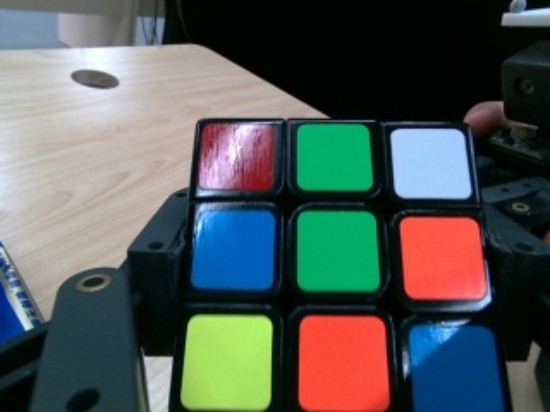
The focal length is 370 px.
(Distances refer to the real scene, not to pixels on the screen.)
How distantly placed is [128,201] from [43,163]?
7.3 centimetres

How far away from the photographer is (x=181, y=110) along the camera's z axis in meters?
0.43

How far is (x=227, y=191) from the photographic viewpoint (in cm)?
8.2

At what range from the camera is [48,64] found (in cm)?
41.7

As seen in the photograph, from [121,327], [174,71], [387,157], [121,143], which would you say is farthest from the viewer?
[174,71]

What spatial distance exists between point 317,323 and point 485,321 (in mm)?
31

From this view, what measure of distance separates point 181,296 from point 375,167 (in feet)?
0.16

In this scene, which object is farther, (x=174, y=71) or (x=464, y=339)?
(x=174, y=71)

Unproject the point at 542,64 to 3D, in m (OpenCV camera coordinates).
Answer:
(0.101, -0.053, 0.137)

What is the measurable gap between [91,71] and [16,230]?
271mm

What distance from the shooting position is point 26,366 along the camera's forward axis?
64mm

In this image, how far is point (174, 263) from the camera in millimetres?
73

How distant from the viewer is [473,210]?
0.248ft

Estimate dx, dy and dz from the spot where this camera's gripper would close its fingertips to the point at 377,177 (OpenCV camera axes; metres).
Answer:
(0.010, -0.008, -0.031)

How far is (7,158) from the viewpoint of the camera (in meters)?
0.28

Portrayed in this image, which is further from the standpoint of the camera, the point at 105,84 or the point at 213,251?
the point at 105,84

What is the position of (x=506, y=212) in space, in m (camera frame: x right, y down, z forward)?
(0.085, 0.002, 0.134)

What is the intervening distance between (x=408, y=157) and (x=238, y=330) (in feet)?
0.17

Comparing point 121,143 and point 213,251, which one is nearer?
point 213,251

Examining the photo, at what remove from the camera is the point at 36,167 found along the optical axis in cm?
28.2

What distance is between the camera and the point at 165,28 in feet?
4.61

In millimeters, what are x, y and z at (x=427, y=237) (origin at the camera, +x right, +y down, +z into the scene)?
(31, 6, 75)

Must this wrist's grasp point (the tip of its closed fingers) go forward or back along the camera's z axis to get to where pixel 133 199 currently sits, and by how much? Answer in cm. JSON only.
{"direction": "forward", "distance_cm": 17.5}

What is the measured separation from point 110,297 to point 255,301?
2.7cm

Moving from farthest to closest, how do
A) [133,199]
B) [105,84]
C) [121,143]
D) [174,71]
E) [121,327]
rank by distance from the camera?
[174,71]
[105,84]
[121,143]
[133,199]
[121,327]

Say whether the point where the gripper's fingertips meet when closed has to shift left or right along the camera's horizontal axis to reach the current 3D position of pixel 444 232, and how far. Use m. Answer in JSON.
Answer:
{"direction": "right", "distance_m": 0.023}

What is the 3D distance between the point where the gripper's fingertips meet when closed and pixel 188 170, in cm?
24.5
